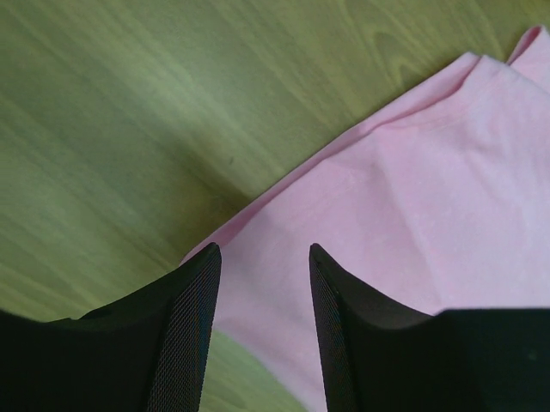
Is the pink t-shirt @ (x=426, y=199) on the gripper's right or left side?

Right.

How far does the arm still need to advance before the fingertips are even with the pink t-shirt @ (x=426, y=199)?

0.058 m.

